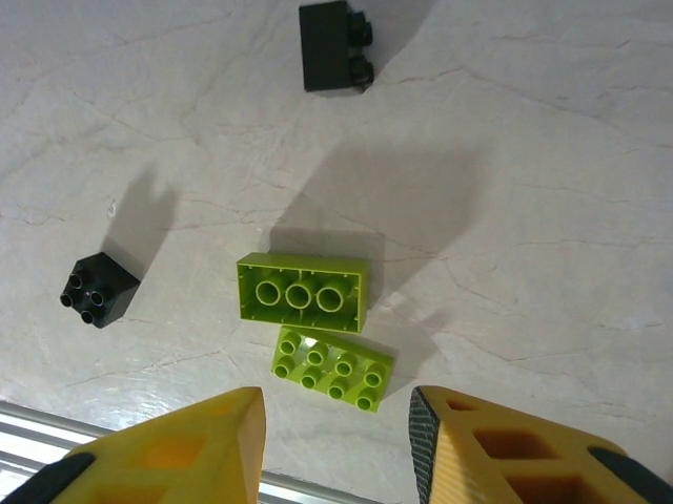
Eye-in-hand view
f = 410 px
Prompt: The gripper should line up with the green brick at pixel (311, 293); which way should it move sideways?
Response: left

Prompt: Horizontally in the image, which side of the small black cube at pixel (99, 289) is the gripper on?
Response: right

